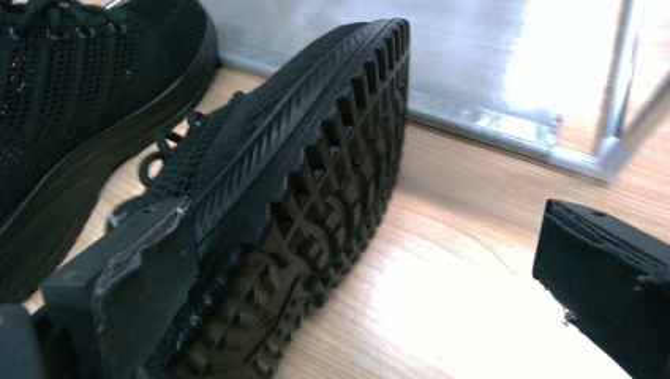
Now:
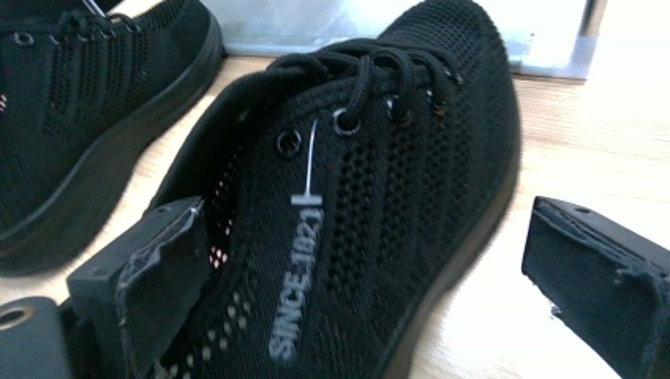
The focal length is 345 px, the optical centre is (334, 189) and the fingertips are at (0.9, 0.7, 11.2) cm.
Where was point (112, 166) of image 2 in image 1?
[75, 193]
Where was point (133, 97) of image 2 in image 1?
[110, 112]
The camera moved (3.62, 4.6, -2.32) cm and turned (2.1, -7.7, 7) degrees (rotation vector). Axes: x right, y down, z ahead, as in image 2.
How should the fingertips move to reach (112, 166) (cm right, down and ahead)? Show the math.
Same point in image 1: (75, 193)
Lens distortion: small
With the camera's turn undone = (75, 193) rotated by (-2.1, 7.7, -7) degrees = (143, 231)
Parallax in y = 231 - 166 = 65 px
Pixels from centre = 231 - 189 = 42 px
Depth = (focal length * move down - pixels from centre * move ahead) / parallax = (345 * 4.6 - 42 * (-2.32)) / 65 = (1587 - (-97.44)) / 65 = 1684.44 / 65 = 25.9 cm
Right of the camera: about -16.8 cm
Down from the camera: about -1.7 cm
Offset = (right, down, depth) - fingertips = (-16.8, -1.7, 25.9) - (0.9, 0.7, 11.2) = (-17.7, -2.4, 14.7) cm
Between the fingers? no
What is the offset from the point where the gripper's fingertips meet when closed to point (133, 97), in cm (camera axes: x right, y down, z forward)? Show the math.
Same point in image 1: (110, 112)
Lens distortion: small
With the camera's turn undone = (110, 112) rotated by (-2.1, 7.7, -7) degrees = (166, 153)
Parallax in y = 153 - 97 = 56 px
Pixels from centre = 153 - 189 = -36 px
Depth = (focal length * move down - pixels from centre * move ahead) / parallax = (345 * 4.6 - (-36) * (-2.32)) / 56 = (1587 - 83.52) / 56 = 1503.48 / 56 = 26.8 cm
Right of the camera: about -15.8 cm
Down from the camera: about -7.2 cm
Offset = (right, down, depth) - fingertips = (-15.8, -7.2, 26.8) - (0.9, 0.7, 11.2) = (-16.7, -7.9, 15.6) cm
Between the fingers? no
